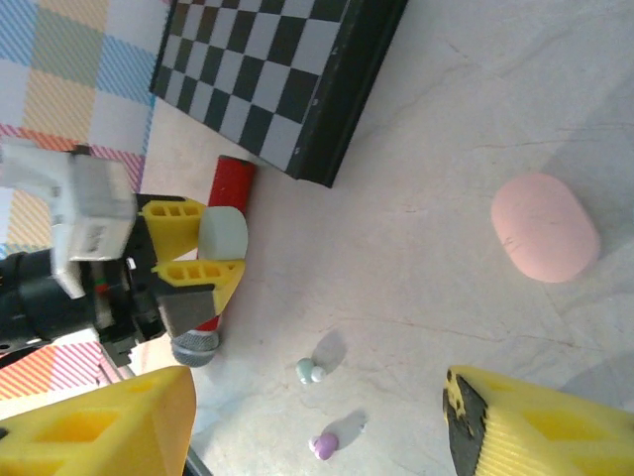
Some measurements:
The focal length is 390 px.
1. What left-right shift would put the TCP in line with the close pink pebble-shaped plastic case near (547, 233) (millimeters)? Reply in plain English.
The left-right offset of the close pink pebble-shaped plastic case near (547, 233) with respect to the end effector is 118 mm right.
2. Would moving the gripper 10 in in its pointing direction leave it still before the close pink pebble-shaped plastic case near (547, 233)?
no
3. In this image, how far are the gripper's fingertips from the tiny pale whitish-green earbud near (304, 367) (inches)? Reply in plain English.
The tiny pale whitish-green earbud near (304, 367) sits 9.7 in from the gripper's fingertips.
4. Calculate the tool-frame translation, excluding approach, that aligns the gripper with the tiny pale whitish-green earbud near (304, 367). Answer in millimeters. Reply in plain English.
To line the gripper up with the tiny pale whitish-green earbud near (304, 367) in its own frame, it should move 9 mm left and 169 mm down.
